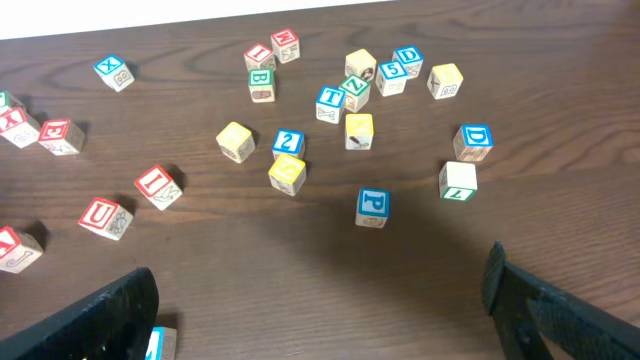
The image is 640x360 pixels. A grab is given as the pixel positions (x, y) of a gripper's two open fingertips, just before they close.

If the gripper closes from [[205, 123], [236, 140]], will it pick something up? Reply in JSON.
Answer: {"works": false, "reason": "finger_hits_object"}

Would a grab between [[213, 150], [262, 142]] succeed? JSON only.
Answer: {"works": true}

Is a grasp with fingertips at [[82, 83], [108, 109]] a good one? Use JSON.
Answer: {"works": false, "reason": "misses"}

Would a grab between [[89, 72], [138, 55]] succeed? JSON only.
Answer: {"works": false, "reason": "misses"}

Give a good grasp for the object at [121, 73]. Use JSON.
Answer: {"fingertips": [[96, 96], [139, 62]]}

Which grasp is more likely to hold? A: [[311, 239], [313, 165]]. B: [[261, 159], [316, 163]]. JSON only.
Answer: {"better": "B", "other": "slips"}

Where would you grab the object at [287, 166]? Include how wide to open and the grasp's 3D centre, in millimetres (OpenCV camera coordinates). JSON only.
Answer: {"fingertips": [[265, 164], [315, 167]], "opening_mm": 57, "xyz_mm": [-30, -14, 369]}

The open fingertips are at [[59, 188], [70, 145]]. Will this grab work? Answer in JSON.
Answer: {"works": false, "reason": "finger_hits_object"}

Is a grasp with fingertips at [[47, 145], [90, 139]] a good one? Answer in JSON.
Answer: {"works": true}

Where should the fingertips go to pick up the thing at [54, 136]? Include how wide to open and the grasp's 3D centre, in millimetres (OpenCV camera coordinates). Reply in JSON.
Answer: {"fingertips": [[68, 162], [80, 122]], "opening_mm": 59, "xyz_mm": [-294, -44, 389]}

